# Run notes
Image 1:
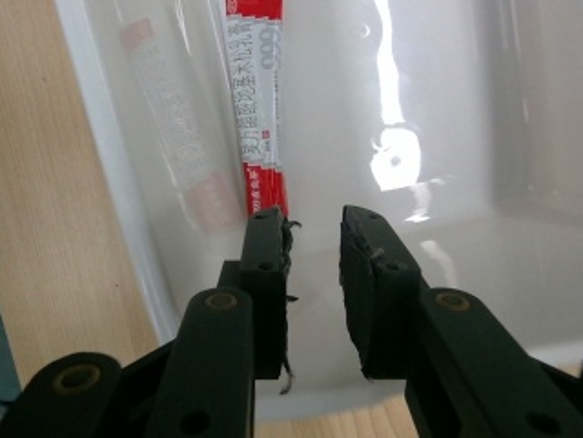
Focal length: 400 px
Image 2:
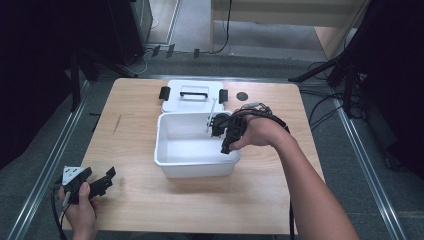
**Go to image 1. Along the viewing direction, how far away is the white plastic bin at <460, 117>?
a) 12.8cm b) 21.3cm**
b

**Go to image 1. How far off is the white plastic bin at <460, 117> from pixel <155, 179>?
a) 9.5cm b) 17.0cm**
b

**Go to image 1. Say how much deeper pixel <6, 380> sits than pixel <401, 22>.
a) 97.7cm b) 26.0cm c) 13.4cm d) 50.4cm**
c

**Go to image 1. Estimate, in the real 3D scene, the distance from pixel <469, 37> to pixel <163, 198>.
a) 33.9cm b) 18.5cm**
b

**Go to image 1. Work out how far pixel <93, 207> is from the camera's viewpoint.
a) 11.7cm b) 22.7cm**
b

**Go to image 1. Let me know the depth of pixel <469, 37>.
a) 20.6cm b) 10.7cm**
a

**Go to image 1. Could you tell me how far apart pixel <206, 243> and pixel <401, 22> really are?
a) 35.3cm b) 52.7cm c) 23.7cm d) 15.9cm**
d

